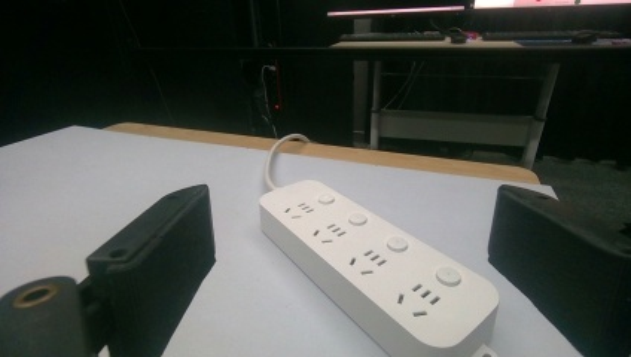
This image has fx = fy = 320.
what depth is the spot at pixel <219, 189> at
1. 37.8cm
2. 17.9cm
1.

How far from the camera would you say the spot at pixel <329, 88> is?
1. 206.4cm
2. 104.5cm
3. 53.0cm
1.

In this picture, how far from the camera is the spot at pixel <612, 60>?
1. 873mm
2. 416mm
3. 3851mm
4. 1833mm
1.

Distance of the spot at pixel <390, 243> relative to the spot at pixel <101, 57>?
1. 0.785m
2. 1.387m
2.

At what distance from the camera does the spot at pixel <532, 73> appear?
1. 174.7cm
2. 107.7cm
1.

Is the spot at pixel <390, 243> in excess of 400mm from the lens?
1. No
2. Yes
1.

